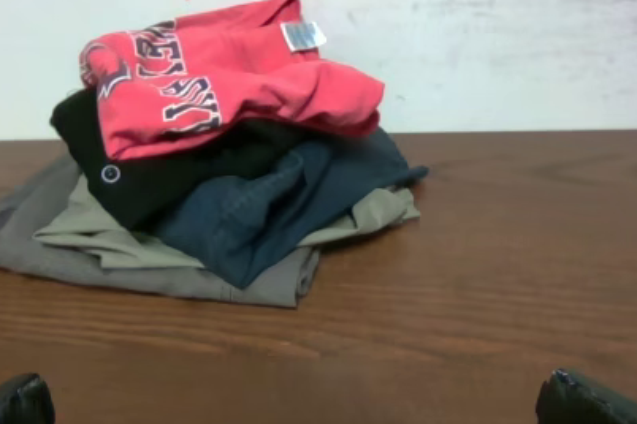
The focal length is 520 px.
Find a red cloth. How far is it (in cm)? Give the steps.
Pixel: (203, 71)
Edge pixels: (98, 88), (338, 64)
Size in the image = √((338 − 98)² + (88 − 64)²) = 241 px
Actual size ≈ 17.6 cm
Distance = focal length × actual size ÷ size in the image = 520 × 17.6 ÷ 241 = 38.0 cm
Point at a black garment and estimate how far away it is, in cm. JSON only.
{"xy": [140, 187], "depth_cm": 35.5}
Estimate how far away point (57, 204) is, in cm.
43.6
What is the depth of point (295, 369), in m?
0.312
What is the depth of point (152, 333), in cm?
34.7
